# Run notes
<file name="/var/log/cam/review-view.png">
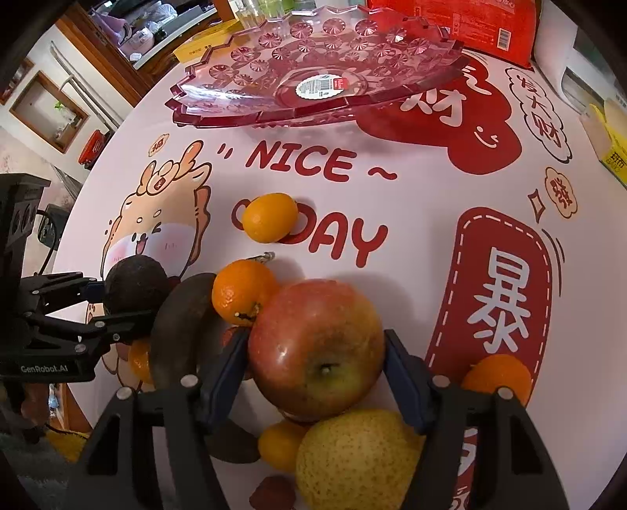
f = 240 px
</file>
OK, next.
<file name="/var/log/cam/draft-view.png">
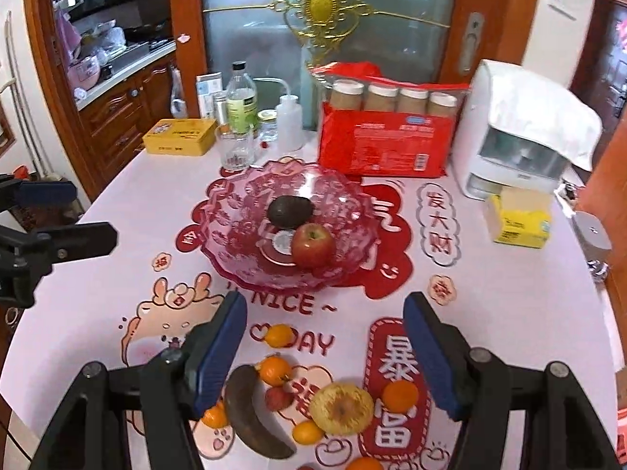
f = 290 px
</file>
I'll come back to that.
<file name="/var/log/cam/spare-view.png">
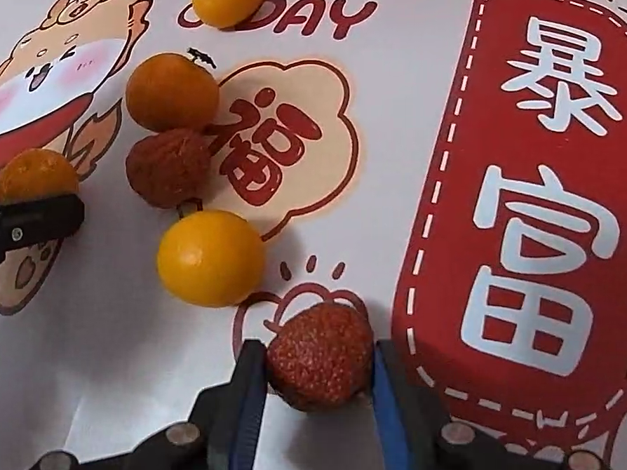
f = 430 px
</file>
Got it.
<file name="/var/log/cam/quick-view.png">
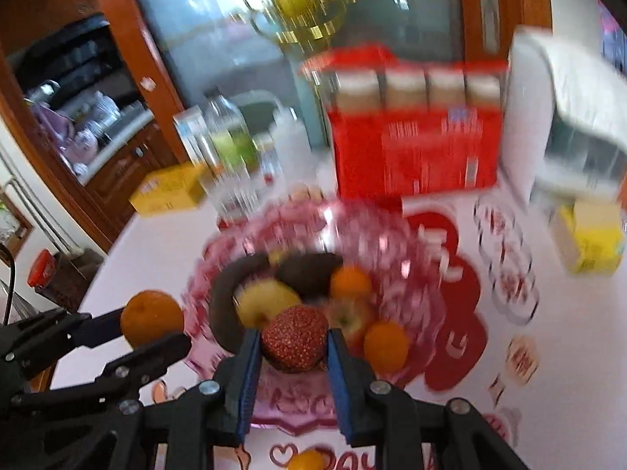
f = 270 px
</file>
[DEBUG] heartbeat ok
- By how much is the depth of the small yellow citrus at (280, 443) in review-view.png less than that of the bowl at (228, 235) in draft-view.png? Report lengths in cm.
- 34.5 cm
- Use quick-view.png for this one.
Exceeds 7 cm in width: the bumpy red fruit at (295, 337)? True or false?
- false
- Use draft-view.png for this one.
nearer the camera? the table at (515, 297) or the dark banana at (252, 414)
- the dark banana
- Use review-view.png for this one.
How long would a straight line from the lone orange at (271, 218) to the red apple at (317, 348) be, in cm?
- 8.5 cm
